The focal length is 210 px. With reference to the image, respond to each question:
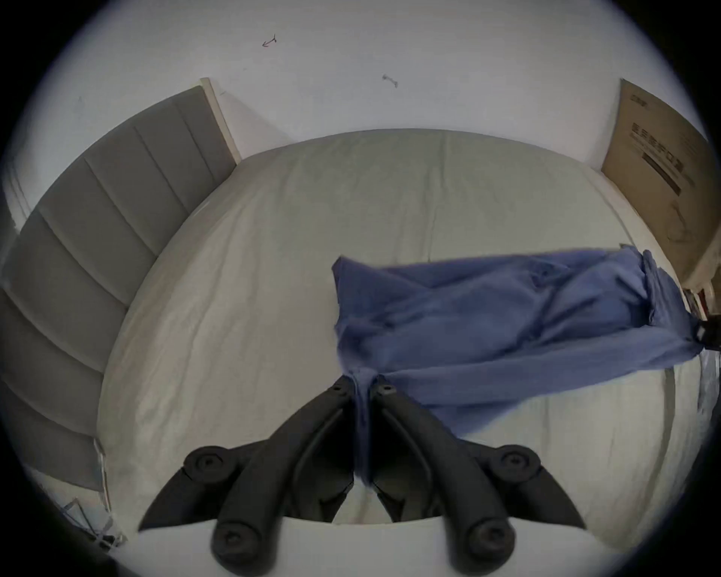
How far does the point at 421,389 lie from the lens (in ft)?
0.438

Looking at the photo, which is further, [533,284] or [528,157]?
[528,157]

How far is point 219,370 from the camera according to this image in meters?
0.183

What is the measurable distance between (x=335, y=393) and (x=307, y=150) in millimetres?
626

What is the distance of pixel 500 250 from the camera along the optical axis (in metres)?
0.220

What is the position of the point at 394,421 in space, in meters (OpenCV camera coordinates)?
(0.012, 0.049, 0.069)

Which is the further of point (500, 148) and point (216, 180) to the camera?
point (216, 180)

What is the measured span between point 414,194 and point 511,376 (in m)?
0.276

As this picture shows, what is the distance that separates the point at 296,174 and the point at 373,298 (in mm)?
378

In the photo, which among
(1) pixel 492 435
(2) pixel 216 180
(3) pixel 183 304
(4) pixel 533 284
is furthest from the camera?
(2) pixel 216 180

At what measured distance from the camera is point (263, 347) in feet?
0.633

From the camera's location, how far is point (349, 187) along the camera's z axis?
336 mm

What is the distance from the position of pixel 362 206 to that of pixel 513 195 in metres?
0.262

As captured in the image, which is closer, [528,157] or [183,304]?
[183,304]

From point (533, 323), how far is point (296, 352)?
0.750 ft

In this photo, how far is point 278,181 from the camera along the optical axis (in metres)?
0.407

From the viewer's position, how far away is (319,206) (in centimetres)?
31.4

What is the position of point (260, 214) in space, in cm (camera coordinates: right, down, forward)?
(-17.6, -13.1, 33.4)

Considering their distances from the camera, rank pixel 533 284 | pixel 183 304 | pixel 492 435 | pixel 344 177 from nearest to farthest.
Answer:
pixel 492 435
pixel 533 284
pixel 183 304
pixel 344 177

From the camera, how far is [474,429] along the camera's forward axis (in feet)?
0.400

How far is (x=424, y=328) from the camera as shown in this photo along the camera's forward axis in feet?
0.540

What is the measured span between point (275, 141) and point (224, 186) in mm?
274

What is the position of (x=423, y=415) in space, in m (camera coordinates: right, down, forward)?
(0.023, 0.047, 0.068)
